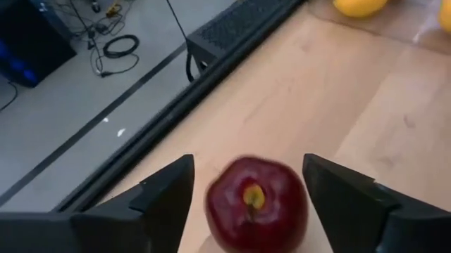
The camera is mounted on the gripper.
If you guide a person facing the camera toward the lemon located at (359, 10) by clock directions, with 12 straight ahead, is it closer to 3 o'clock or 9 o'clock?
9 o'clock

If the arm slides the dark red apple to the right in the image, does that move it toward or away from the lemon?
toward

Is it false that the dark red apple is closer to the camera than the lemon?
no

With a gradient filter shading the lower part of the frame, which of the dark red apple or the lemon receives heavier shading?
the dark red apple

